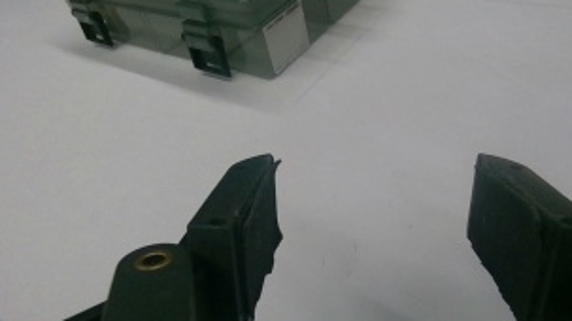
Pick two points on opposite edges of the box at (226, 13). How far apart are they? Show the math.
Real size ≈ 18.4 cm
Edge pixels: (72, 13), (342, 13)
Size in pixels = 342 - 72 = 270 px
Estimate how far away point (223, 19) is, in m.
0.214
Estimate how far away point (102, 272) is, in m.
0.162
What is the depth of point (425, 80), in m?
0.217
